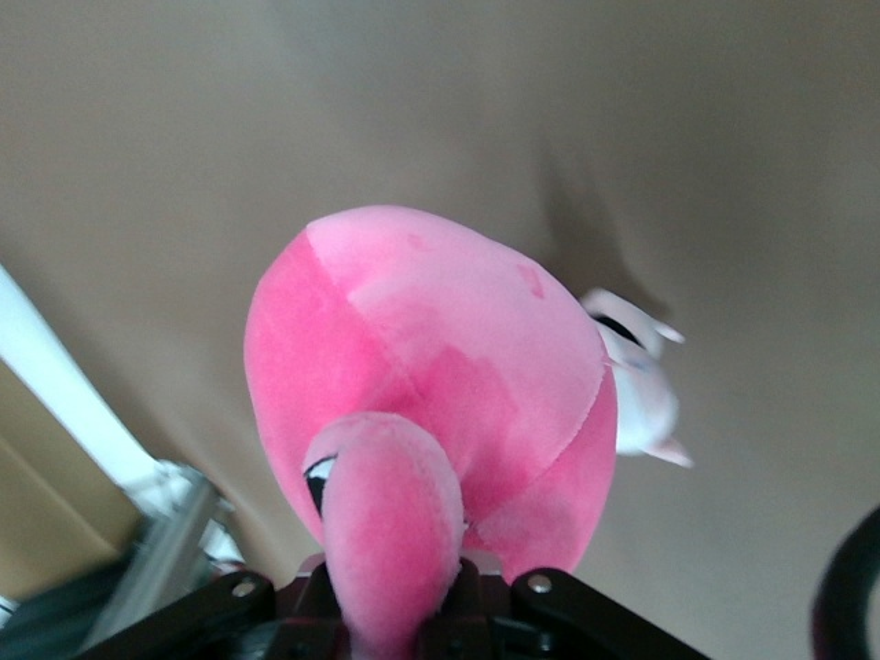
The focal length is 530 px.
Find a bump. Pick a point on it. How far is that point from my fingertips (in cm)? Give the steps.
Where the fingertips would meet: at (408, 525), depth: about 16.4 cm
Bump: at (391, 530), depth: about 10.2 cm
Ahead = object depth - fingertip depth = 10.2 - 16.4 = -6.2 cm
Right of the fingertips: about 0.1 cm
Down from the fingertips: about -2.2 cm
Total distance = sqrt(ahead^2 + right^2 + down^2) = sqrt((-6.2)^2 + 0.1^2 + (-2.2)^2) = 6.6 cm
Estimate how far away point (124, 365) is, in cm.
57.6
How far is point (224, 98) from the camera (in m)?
0.471
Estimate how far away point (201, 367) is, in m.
0.583
